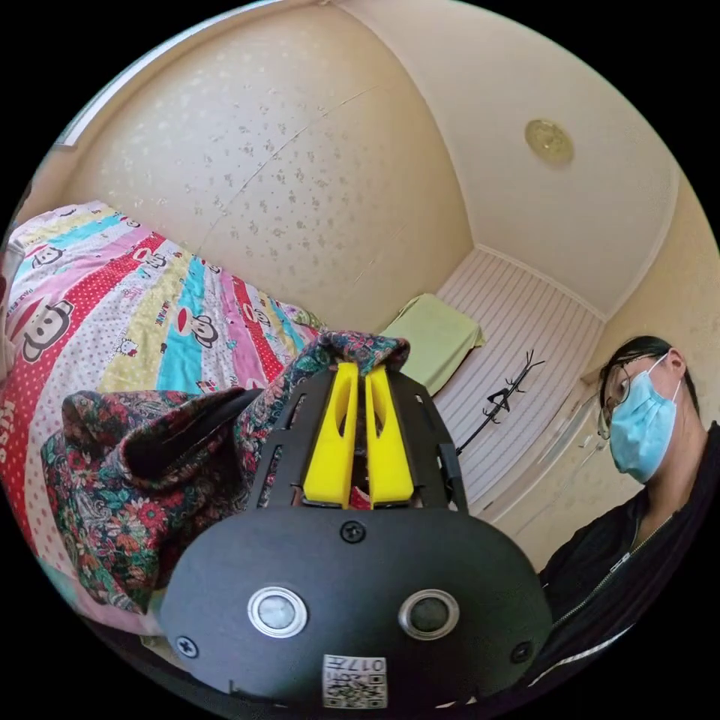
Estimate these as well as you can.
Which is nearer to us in this shot, pixel x=211, y=287 or pixel x=540, y=400? pixel x=211, y=287
Pixel x=319, y=217 to pixel x=230, y=343, how far? roughly 1.38m
I need to know: is pixel x=237, y=214 nearer the camera than pixel x=230, y=343 is? no
